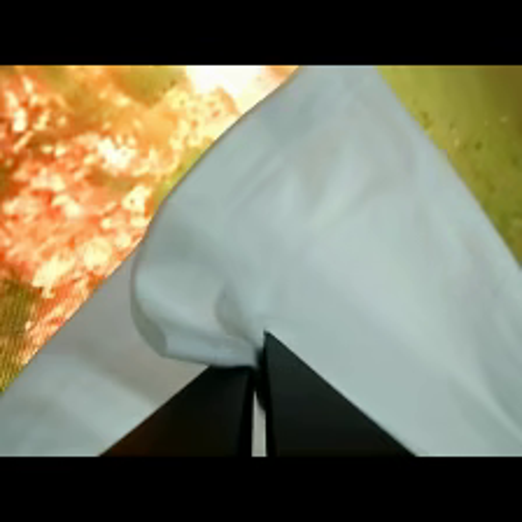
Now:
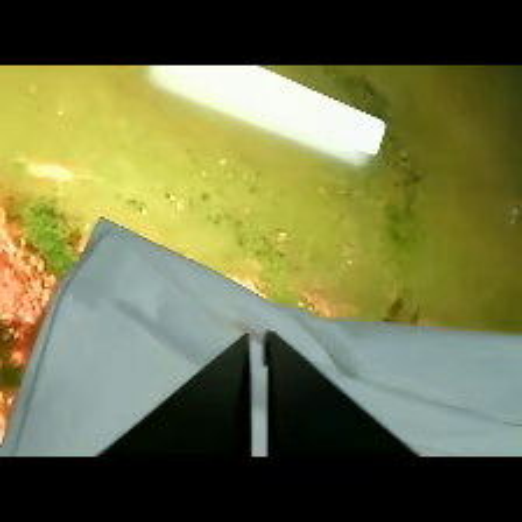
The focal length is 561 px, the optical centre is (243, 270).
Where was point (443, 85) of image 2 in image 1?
out of view
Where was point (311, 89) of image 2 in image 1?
out of view
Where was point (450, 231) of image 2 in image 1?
out of view
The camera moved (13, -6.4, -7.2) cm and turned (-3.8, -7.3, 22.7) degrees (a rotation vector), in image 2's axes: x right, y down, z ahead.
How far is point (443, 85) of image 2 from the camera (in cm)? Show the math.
Match in image 1: out of view, so can't triangulate
Depth ≈ 35.9 cm
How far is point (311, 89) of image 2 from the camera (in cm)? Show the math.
Match in image 1: out of view, so can't triangulate
Depth ≈ 32.7 cm
